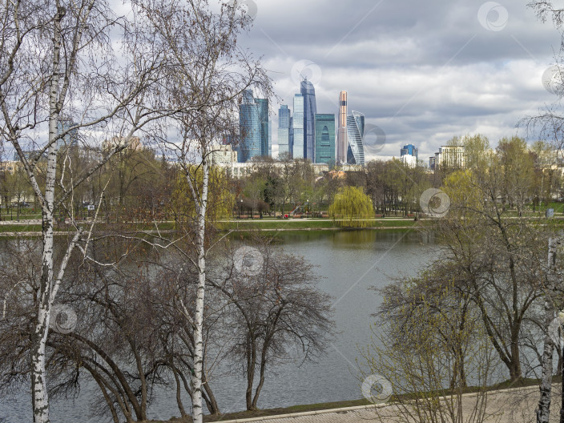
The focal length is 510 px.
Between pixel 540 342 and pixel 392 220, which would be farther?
pixel 392 220

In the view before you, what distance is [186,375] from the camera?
1819 centimetres

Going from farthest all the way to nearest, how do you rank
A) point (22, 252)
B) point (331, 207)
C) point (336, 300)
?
point (331, 207), point (336, 300), point (22, 252)

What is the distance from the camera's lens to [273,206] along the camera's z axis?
260 feet

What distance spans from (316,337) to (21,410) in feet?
31.4

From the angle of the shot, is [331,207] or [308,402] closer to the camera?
[308,402]

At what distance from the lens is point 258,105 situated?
8.87 meters

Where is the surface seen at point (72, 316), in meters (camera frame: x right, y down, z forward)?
(-5.28, 2.66, 13.03)

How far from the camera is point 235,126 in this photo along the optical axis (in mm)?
8403

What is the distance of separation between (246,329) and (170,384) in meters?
3.99

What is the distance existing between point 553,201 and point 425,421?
21702 millimetres

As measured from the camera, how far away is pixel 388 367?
31.4ft

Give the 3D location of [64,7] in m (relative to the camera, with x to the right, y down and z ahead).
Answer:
(-3.00, -2.81, 7.13)

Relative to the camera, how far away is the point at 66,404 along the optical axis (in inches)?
659

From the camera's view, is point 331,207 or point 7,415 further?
point 331,207

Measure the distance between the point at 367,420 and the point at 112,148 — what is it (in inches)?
380

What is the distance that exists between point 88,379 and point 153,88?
43.6 feet

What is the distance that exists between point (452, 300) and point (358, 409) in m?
5.58

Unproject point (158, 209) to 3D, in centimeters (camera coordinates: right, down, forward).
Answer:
(-394, -6, 1638)

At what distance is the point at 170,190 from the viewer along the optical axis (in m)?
19.1

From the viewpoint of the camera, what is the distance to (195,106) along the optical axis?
7.61 metres

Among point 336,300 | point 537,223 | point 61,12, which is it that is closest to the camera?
point 61,12

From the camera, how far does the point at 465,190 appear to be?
26949mm
